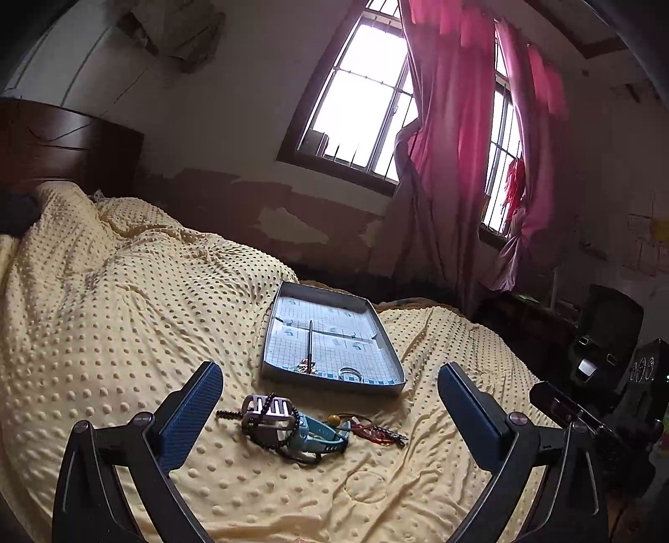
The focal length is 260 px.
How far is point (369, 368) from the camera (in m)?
0.485
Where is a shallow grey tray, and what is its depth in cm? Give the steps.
Pixel: (354, 357)
Opposite edges: (268, 328), (394, 351)
Span in pixels = √((394 - 268)² + (351 - 328)²) = 128 px
Actual span ≈ 26.6 cm
Depth = focal length · actual span / span in pixels = 260 · 26.6 / 128 = 54.0 cm
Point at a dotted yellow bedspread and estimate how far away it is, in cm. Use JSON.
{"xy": [117, 300], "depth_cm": 30.2}
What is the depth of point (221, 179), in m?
1.205
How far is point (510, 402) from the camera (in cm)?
42.4
